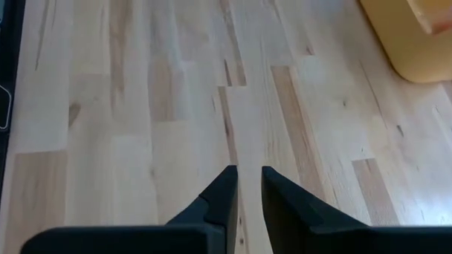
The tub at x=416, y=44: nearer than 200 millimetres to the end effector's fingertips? No.
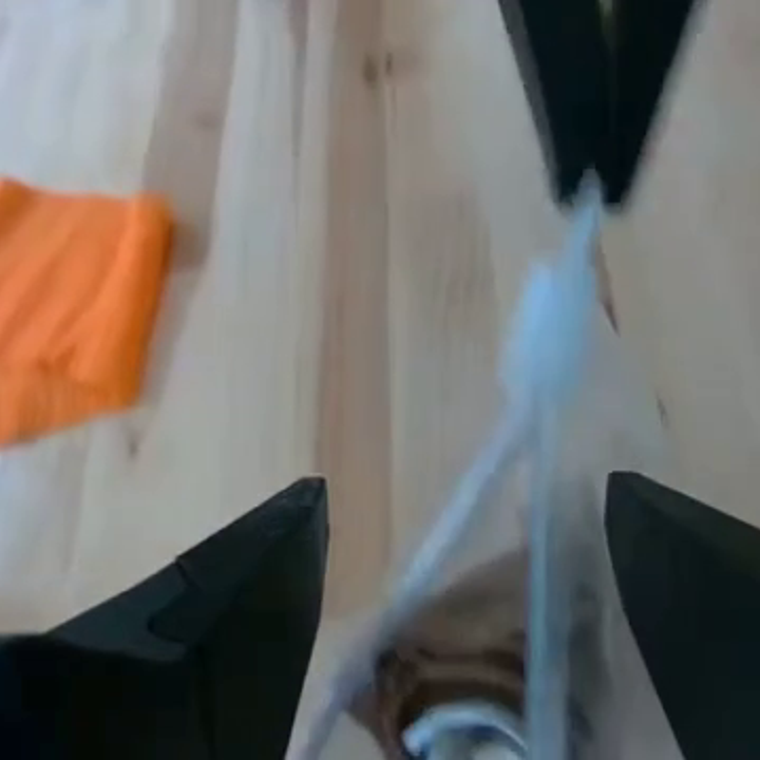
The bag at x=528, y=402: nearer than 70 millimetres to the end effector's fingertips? No.
